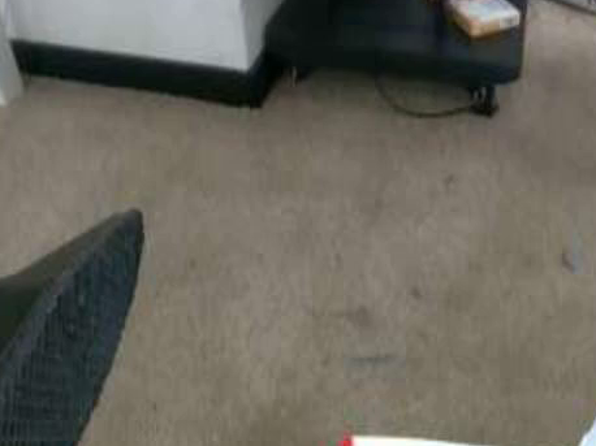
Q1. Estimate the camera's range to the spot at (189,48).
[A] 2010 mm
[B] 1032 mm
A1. [B] 1032 mm

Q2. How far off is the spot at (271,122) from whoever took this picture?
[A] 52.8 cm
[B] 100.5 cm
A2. [B] 100.5 cm

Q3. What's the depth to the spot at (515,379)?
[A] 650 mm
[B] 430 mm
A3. [A] 650 mm

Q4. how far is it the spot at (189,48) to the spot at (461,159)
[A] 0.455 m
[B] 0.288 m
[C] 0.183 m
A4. [A] 0.455 m

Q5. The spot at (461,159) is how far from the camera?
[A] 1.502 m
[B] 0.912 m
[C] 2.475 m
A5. [B] 0.912 m

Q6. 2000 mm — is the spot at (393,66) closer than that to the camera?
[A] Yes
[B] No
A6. [A] Yes

